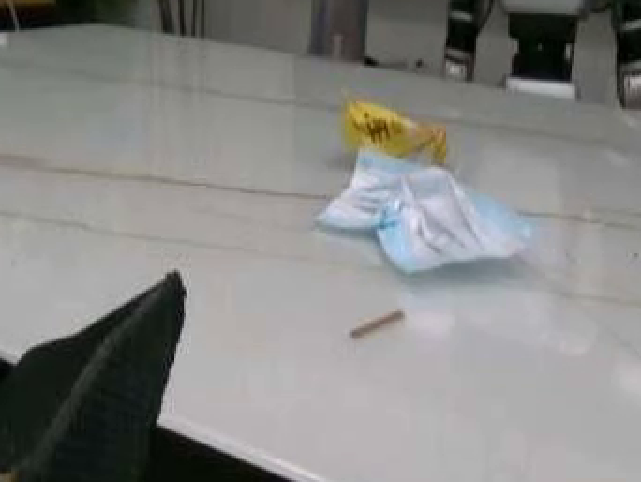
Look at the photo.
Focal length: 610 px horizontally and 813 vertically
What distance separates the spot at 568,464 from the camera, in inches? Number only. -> 8.6
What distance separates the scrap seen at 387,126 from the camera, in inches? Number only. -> 19.8
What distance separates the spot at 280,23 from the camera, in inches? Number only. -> 108.4
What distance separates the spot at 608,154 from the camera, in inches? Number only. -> 23.9
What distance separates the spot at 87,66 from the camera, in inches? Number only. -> 32.9
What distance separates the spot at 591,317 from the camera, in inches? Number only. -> 12.3
